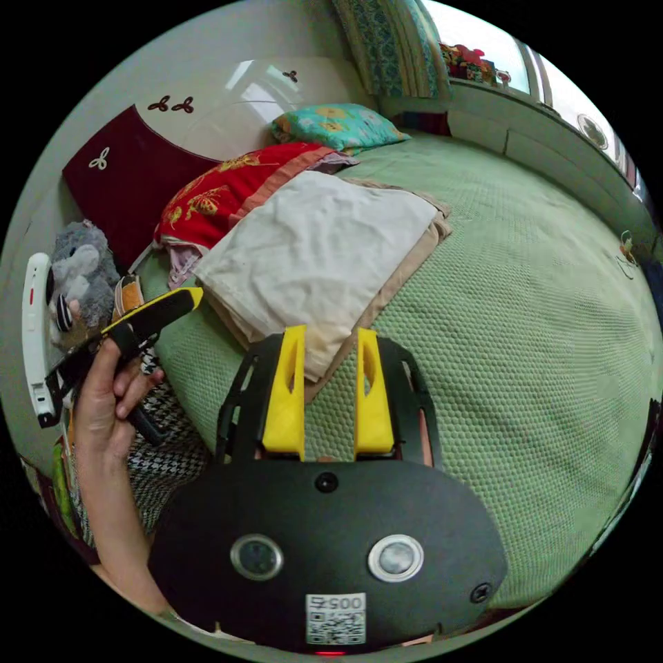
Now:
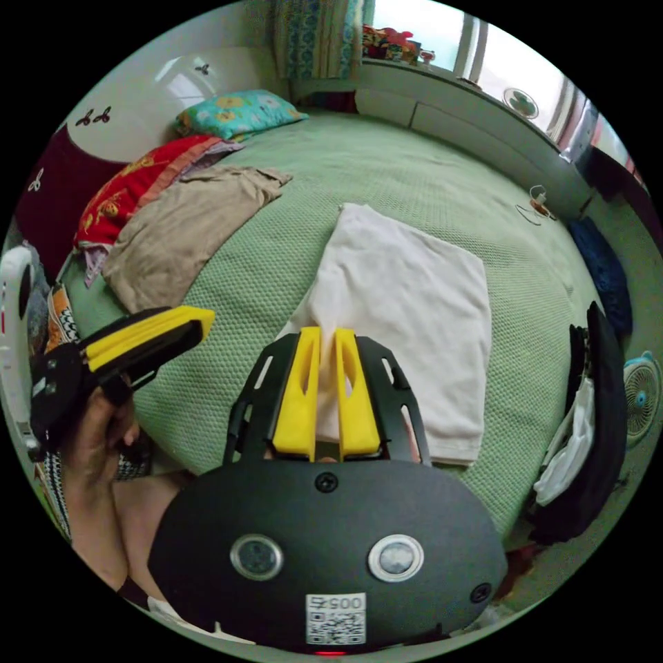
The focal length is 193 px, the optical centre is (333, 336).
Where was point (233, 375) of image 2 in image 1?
hidden
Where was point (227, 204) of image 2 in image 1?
[396, 231]
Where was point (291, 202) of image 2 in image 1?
[468, 244]
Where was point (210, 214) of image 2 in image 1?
[375, 239]
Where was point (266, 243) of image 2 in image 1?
[462, 299]
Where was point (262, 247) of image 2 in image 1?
[458, 304]
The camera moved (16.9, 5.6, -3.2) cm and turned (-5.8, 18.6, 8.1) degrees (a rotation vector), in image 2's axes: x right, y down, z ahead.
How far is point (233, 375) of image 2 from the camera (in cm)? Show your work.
In image 1: hidden, so can't triangulate
Depth by eye ≈ 20.4 cm
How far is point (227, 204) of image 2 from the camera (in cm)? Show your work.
In image 1: (396, 231)
Lens distortion: too large to triangulate
Depth by eye ≈ 25.9 cm
